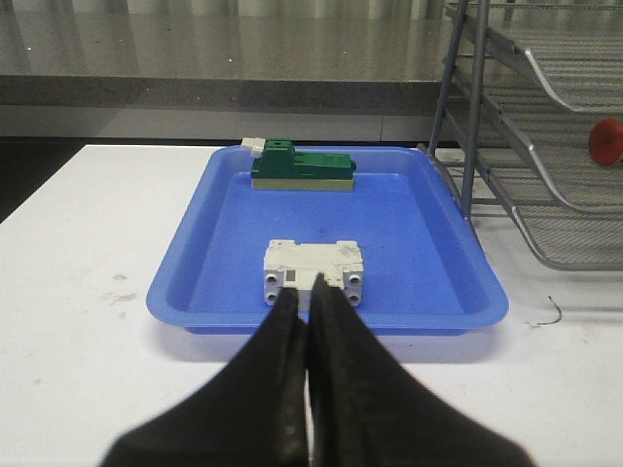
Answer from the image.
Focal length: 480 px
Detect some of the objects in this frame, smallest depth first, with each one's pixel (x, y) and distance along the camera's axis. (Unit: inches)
1. white plastic block: [286, 263], 14.4 in
2. blue tray: [426, 272], 16.3 in
3. white plastic block: [256, 145], 21.3 in

